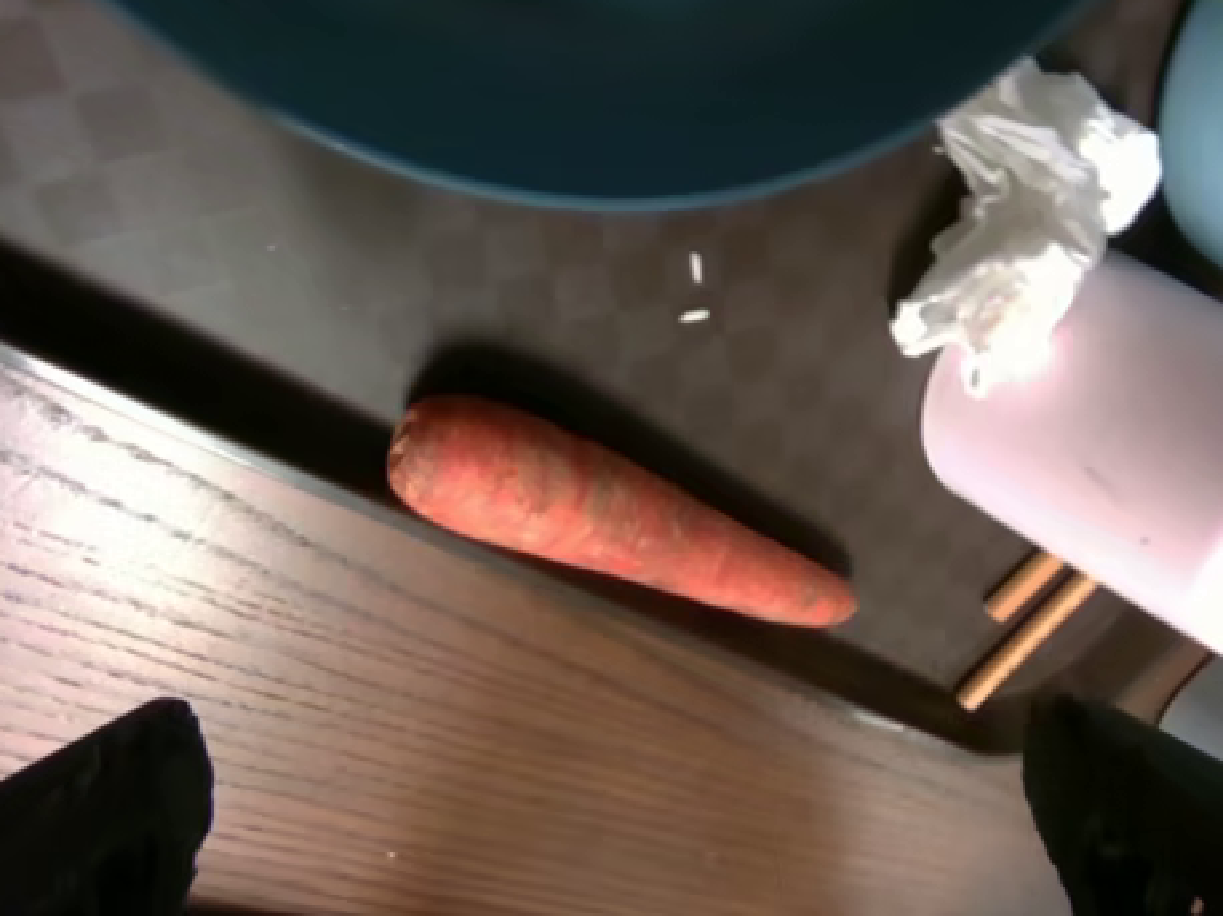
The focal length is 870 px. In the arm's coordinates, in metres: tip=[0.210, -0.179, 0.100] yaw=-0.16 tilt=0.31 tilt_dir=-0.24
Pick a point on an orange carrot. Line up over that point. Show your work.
Orange carrot: at (500, 476)
Where the gripper would land: (465, 400)
Offset right in the image ≈ 0.004 m
Offset up in the image ≈ -0.013 m
Image right, in the arm's axes = (cos(yaw), sin(yaw)) = (cos(-0.16), sin(-0.16)) = (0.987, -0.159)
Image up, in the arm's axes = (-sin(yaw), cos(yaw)) = (0.159, 0.987)
Move = offset right · image right + offset up · image up = 0.004 · (0.987, -0.159) + (-0.013) · (0.159, 0.987) = (0.002, -0.013) m
Goal = tip + move = (0.210, -0.179) + (0.002, -0.013) = (0.212, -0.192) m
Distance to move = √(0.002² + (-0.013)²) = 0.013 m
Lined up before moving (within 0.02 m)? 0.013 < 0.02, so yes
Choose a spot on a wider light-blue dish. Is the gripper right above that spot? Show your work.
Wider light-blue dish: at (554, 78)
Where the gripper would land: (465, 400)
Offset right in the image ≈ 0.018 m
Offset up in the image ≈ 0.061 m
Image right, in the arm's axes = (cos(yaw), sin(yaw)) = (cos(-0.16), sin(-0.16)) = (0.987, -0.159)
Image up, in the arm's axes = (-sin(yaw), cos(yaw)) = (0.159, 0.987)
Move = offset right · image right + offset up · image up = 0.018 · (0.987, -0.159) + 0.061 · (0.159, 0.987) = (0.027, 0.057) m
Goal = tip + move = (0.210, -0.179) + (0.027, 0.057) = (0.237, -0.122) m
Distance to move = √(0.027² + 0.057²) = 0.063 m
Lined up (within 0.02 m)? 0.063 ≥ 0.02, so no
